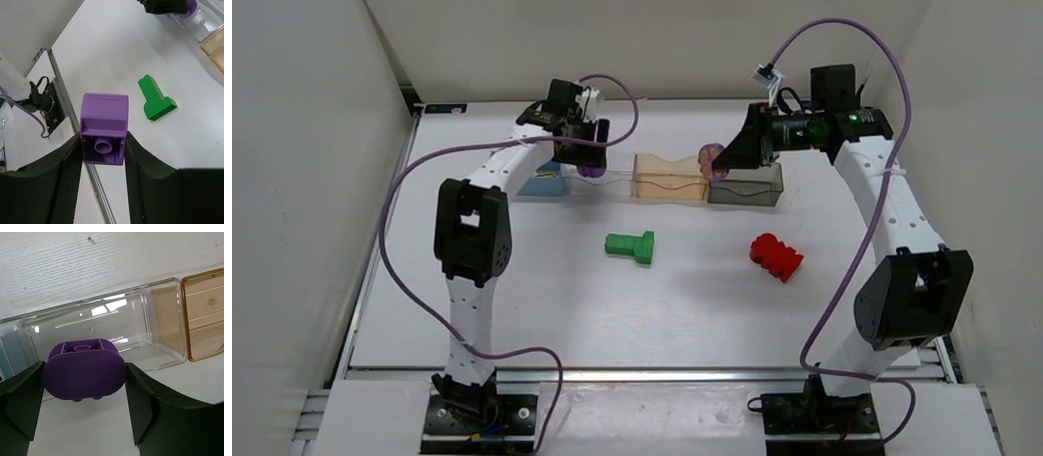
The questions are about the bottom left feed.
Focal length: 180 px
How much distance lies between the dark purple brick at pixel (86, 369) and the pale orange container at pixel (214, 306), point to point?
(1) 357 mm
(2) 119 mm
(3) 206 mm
(3)
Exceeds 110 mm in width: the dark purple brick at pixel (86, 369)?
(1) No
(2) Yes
(1)
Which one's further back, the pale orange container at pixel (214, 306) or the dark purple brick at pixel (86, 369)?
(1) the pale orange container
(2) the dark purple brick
(1)
